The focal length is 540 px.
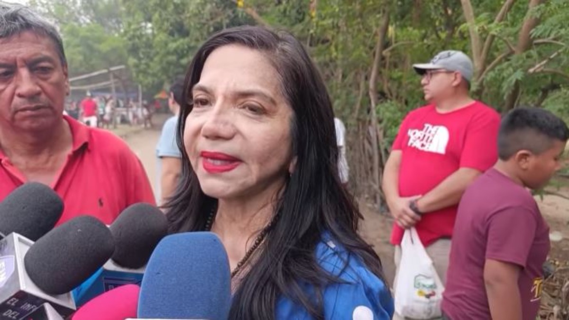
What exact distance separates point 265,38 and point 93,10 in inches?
1675

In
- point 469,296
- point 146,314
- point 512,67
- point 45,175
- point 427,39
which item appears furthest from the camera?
point 427,39

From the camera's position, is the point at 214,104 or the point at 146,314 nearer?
the point at 146,314

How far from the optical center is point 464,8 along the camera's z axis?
3.93 meters

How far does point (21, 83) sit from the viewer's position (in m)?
1.75

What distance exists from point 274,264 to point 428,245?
224cm

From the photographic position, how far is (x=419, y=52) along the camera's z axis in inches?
219

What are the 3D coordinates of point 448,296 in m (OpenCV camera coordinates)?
(0.77, 0.64, 2.54)

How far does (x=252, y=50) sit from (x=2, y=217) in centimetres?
67

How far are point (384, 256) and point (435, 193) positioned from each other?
9.41ft

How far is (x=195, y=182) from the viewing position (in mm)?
1521

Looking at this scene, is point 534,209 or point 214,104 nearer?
point 214,104

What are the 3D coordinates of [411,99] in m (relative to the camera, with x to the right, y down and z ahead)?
(1.37, -0.65, 5.84)

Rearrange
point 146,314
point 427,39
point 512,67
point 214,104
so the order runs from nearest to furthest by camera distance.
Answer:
point 146,314 < point 214,104 < point 512,67 < point 427,39

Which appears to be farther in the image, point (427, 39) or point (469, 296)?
point (427, 39)

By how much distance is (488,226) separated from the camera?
2.28 meters

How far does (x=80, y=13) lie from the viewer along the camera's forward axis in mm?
39531

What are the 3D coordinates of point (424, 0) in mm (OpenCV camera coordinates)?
(1352, -1547, 5227)

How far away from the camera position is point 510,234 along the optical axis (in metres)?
2.19

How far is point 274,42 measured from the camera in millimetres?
1299

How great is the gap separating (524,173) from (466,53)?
279 centimetres

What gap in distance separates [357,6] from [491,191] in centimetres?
361

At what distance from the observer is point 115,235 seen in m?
1.23
